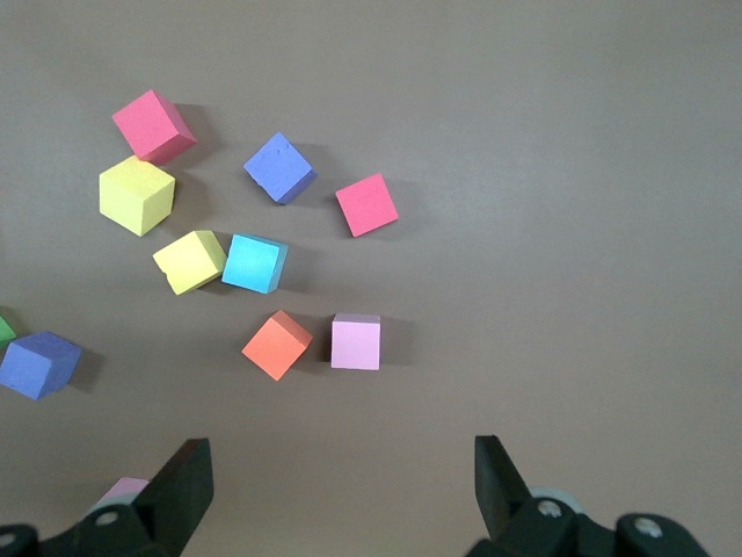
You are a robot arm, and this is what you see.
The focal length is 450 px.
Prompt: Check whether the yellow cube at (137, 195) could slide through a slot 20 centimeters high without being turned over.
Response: Yes.

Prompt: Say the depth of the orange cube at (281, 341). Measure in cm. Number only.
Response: 55.7

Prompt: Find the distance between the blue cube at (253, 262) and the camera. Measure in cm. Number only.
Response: 55.0

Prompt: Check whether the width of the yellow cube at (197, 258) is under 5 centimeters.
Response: No.

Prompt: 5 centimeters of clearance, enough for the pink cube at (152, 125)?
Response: No.

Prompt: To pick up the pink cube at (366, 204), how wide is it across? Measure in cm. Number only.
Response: 6.0

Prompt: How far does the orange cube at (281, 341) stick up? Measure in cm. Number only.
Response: 6.2

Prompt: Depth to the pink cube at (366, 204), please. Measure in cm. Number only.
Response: 54.0

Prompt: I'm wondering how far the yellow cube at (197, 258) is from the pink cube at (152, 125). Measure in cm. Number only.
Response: 16.7

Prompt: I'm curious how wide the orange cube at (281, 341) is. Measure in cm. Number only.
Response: 7.4

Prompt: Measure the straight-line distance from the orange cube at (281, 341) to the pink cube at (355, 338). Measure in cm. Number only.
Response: 9.2

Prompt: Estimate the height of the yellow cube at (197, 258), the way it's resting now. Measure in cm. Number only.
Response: 5.8

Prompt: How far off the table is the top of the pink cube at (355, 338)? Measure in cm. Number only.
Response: 6.2

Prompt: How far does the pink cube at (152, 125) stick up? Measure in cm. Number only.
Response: 5.9

